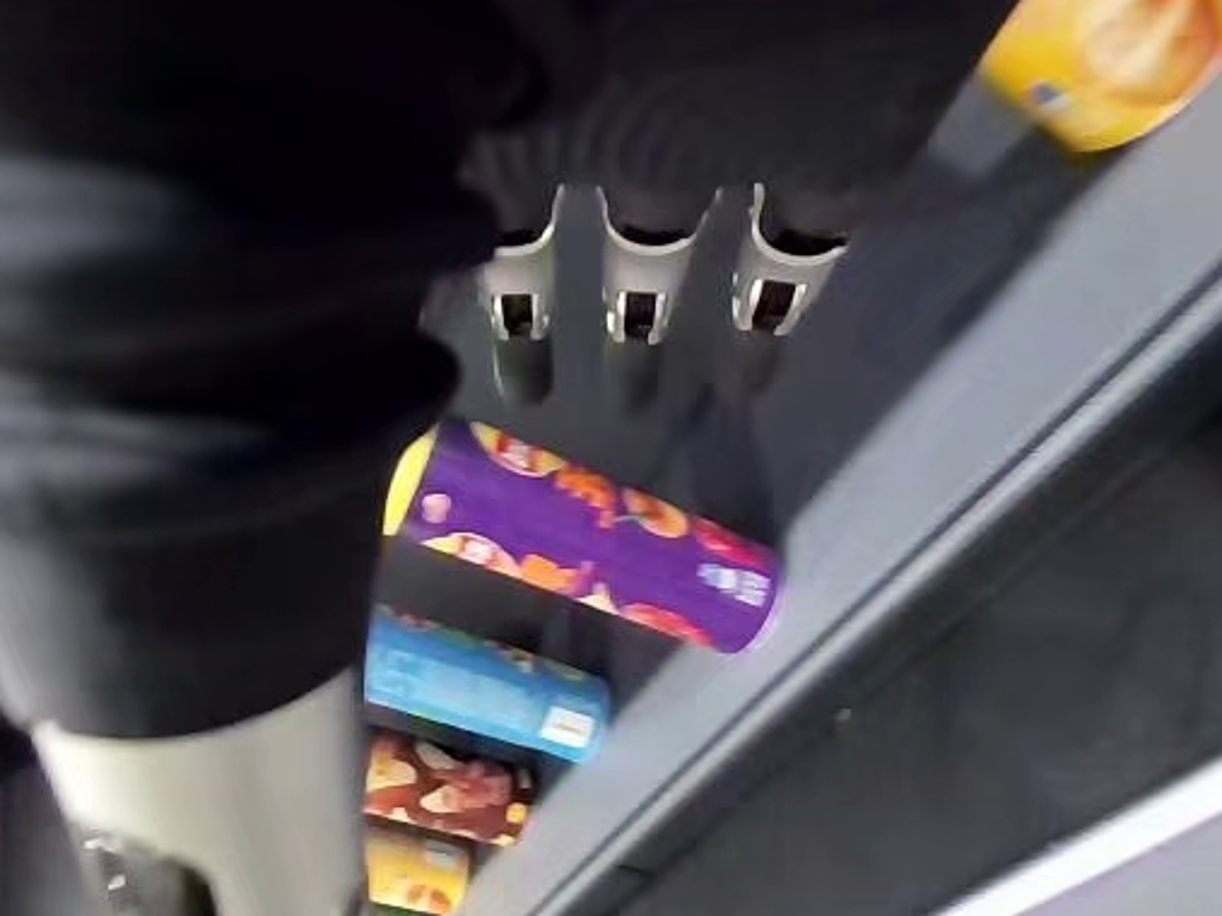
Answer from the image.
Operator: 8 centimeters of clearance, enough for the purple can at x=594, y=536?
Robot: yes
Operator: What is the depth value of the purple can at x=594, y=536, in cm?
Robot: 33.7 centimeters
